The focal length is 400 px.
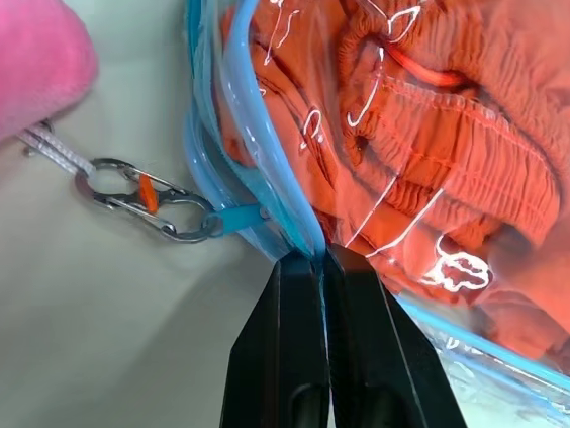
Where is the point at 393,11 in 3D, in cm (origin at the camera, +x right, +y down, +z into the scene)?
(2.8, -5.2, 10.4)

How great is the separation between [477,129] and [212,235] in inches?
3.07

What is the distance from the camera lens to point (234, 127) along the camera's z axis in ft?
0.301

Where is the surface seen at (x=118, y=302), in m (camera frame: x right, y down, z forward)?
(-0.046, 0.024, 0.109)

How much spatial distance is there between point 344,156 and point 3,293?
0.095 metres

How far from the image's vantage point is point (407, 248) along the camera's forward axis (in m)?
0.114

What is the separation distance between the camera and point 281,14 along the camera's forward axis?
9.9 centimetres

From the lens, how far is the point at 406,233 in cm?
11.2

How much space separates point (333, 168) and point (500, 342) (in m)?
0.081

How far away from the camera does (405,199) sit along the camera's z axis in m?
0.110

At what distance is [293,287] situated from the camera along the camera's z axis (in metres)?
0.074

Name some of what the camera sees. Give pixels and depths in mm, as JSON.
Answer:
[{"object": "metal clip", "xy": [148, 200], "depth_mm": 115}]

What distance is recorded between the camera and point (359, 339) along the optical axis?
0.209 ft

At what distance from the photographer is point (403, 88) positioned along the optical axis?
0.354 feet

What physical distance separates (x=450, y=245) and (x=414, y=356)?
6.4 centimetres
